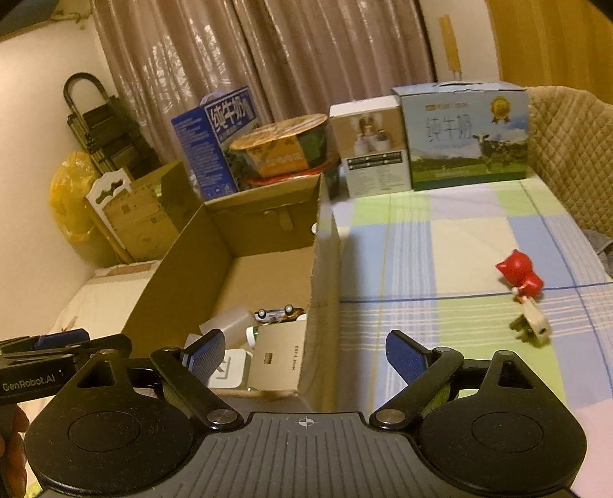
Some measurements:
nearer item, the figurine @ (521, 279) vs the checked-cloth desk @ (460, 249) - the figurine
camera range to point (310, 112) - 135.8 cm
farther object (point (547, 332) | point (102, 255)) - point (102, 255)
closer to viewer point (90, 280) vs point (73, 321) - point (73, 321)
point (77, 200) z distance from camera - 110.8 cm
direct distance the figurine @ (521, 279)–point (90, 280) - 189.0 cm
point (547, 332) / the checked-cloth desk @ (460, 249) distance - 19.8 cm
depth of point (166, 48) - 118.0 cm
